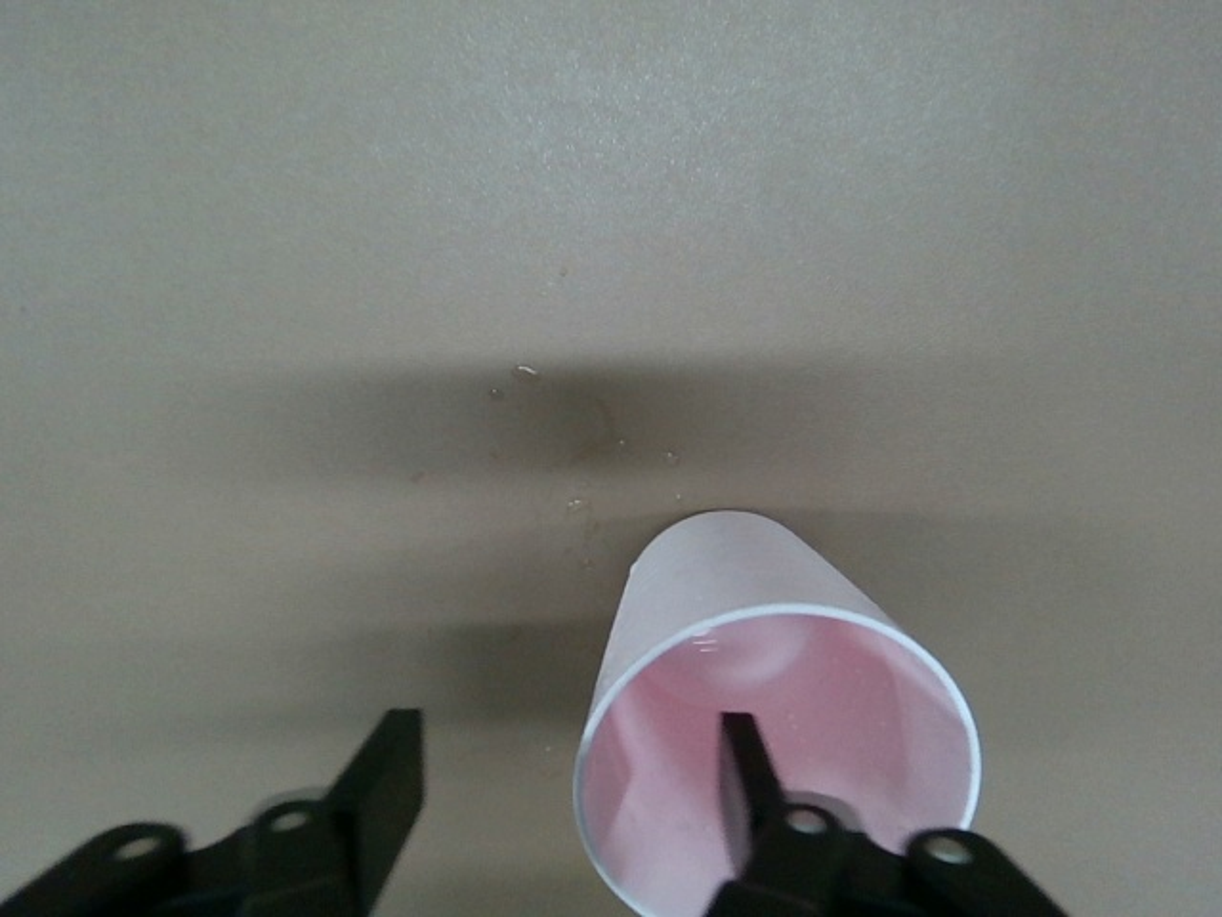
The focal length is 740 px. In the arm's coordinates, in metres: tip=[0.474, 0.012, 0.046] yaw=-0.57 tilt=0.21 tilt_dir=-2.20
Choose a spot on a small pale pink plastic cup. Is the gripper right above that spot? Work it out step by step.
Small pale pink plastic cup: pixel (884, 744)
Spot straight below the gripper: (570, 746)
Offset right in the image ≈ 0.069 m
Offset up in the image ≈ 0.002 m
Image right, in the arm's axes = (cos(yaw), sin(yaw)) = (cos(-0.57), sin(-0.57)) = (0.842, -0.540)
Image up, in the arm's axes = (-sin(yaw), cos(yaw)) = (0.540, 0.842)
Move = offset right × image right + offset up × image up = 0.069 × (0.842, -0.540) + 0.002 × (0.540, 0.842) = (0.059, -0.036) m
Goal = tip + move = (0.474, 0.012) + (0.059, -0.036) = (0.533, -0.024) m
Length of the move = √(0.059² + (-0.036)²) = 0.069 m
Lined up (within 0.02 m)? 0.069 ≥ 0.02, so no
